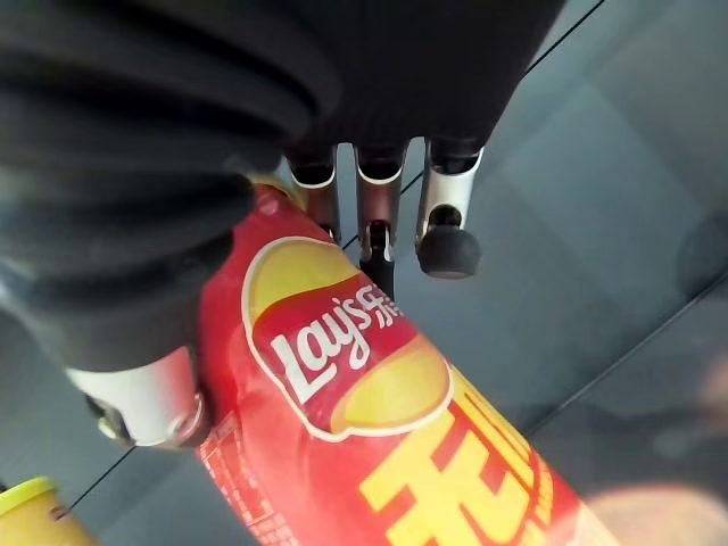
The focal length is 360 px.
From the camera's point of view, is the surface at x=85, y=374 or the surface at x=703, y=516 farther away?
surface at x=703, y=516
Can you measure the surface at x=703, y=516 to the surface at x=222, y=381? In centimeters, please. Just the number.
20.5
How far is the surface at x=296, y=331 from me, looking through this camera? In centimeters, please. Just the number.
8.1
